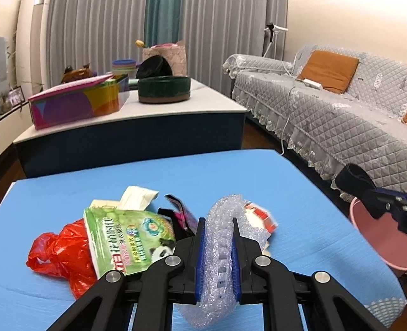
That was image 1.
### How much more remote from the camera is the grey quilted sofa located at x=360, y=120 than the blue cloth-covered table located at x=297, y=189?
22.3 centimeters

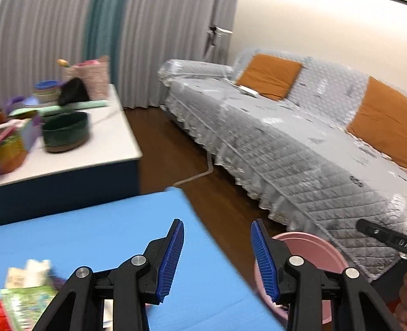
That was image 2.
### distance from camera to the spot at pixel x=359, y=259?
42.3 centimeters

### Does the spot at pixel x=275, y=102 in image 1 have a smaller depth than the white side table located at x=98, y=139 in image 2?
no

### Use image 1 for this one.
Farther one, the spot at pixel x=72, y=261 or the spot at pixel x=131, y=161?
the spot at pixel x=131, y=161

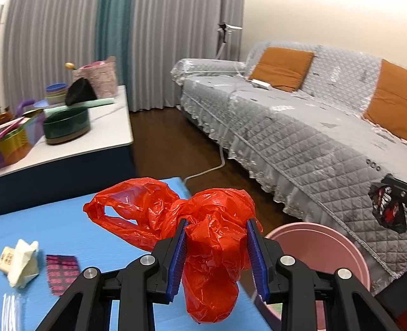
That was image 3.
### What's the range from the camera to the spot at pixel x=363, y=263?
25.7 centimeters

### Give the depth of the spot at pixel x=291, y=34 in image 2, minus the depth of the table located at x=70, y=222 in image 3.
100.7 centimeters

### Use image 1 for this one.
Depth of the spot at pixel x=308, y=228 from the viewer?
25.8 centimeters

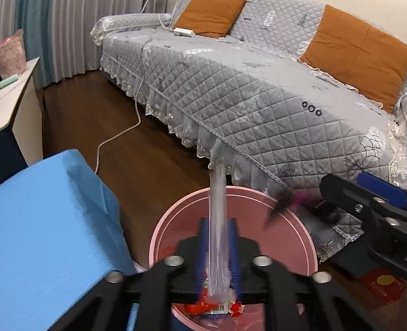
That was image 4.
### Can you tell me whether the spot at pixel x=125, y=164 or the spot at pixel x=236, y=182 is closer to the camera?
the spot at pixel x=236, y=182

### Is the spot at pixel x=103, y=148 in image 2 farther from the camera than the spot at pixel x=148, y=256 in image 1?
yes

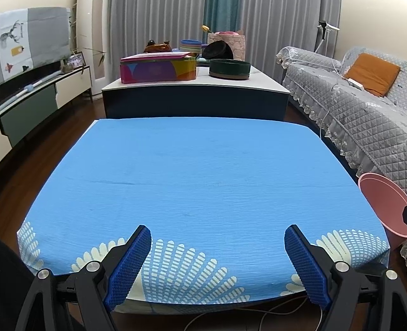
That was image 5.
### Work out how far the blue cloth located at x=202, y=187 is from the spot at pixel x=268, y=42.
233.1 centimeters

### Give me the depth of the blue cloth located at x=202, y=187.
33.4 centimeters

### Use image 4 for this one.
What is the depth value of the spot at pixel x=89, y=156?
76.1 centimeters

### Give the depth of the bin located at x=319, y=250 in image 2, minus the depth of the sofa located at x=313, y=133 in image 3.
-13.8 centimeters

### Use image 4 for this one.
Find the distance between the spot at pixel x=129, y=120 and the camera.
99.4 centimeters

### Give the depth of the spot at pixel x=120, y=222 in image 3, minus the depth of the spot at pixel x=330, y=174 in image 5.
-23.9 centimeters

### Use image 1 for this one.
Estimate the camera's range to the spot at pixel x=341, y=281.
17.0 centimeters

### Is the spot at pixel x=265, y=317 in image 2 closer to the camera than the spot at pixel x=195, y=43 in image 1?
yes

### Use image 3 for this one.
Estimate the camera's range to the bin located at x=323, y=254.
36.0 centimeters

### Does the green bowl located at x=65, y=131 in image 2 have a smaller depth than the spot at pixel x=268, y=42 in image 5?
yes

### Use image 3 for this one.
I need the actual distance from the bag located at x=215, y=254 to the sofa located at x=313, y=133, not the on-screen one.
59.2 centimeters

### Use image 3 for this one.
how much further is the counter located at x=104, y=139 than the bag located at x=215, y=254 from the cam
31.2 centimeters

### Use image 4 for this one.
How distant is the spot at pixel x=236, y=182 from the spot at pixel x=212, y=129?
18.5 centimeters

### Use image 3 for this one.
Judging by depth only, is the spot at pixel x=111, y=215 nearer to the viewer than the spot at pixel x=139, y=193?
no

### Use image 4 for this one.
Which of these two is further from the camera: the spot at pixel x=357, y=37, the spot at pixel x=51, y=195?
the spot at pixel x=357, y=37

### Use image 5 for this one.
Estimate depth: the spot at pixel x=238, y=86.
53.0 centimeters

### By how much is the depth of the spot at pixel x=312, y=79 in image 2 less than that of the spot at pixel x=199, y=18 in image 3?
66.9 centimeters

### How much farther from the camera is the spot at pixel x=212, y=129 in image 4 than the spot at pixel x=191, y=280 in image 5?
41.3 centimeters

